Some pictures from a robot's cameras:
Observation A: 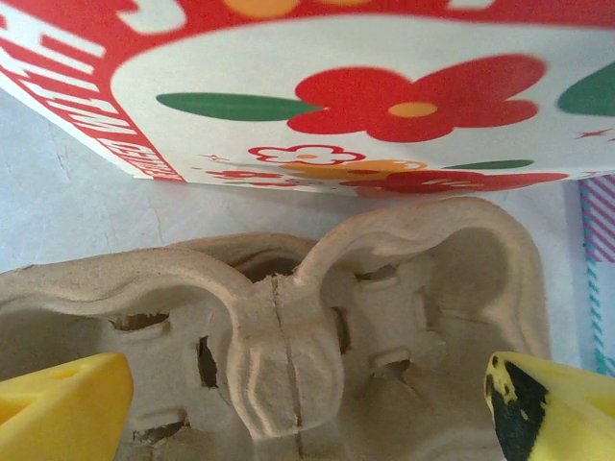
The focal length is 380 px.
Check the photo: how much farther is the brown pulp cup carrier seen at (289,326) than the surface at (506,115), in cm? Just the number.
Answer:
5
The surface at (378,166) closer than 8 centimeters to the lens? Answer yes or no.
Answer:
No
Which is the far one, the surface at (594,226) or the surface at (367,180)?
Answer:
surface at (594,226)
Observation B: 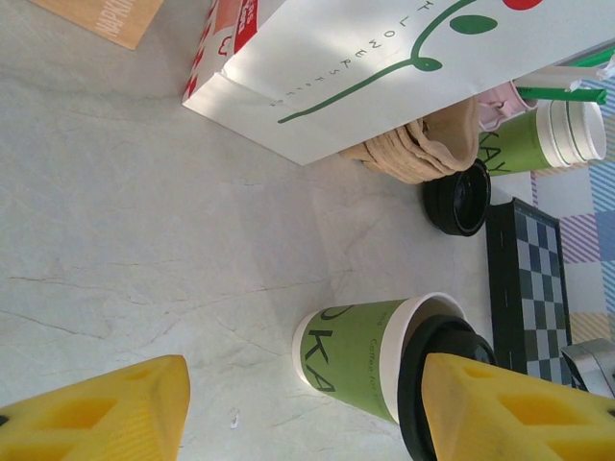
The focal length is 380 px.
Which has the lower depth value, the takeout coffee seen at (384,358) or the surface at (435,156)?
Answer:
takeout coffee seen at (384,358)
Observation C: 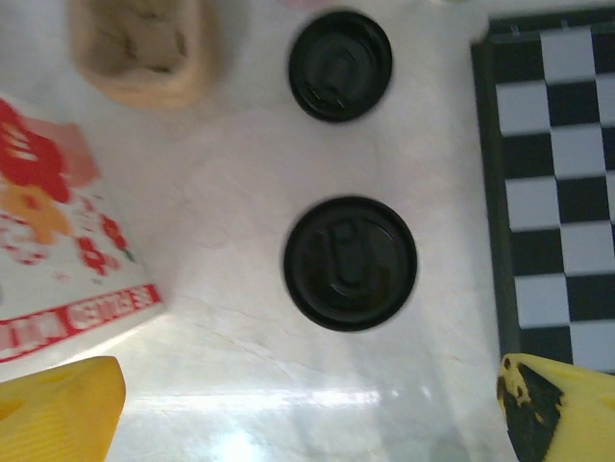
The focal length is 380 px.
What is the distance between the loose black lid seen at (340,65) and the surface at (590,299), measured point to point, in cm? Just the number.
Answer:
29
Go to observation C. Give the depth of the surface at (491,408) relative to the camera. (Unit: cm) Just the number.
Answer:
34
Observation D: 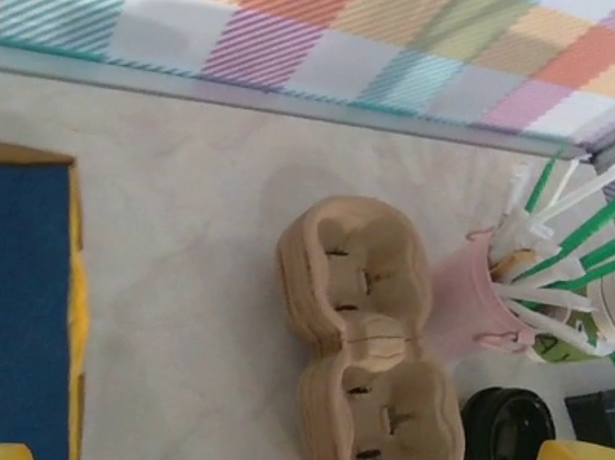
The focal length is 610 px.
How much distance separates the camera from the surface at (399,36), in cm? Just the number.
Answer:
57
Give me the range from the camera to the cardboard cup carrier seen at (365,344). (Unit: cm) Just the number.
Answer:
42
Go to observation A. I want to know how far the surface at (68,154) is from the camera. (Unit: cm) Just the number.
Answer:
23
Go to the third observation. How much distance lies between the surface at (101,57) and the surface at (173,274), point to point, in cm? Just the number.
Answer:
20
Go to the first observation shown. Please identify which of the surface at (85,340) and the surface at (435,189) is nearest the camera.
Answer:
surface at (85,340)
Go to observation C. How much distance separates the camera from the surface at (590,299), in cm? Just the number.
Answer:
30
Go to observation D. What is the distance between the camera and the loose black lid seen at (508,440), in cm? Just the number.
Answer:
53
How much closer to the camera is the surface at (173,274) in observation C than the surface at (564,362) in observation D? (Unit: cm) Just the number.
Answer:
24
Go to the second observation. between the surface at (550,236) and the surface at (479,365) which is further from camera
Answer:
surface at (550,236)
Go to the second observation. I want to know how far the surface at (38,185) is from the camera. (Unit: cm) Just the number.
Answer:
20
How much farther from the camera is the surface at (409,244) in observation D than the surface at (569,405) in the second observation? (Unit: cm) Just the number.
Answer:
41
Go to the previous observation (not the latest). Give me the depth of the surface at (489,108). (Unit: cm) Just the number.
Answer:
32
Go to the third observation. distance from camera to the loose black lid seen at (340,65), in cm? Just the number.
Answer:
33
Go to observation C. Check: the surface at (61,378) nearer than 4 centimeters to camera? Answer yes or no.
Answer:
No
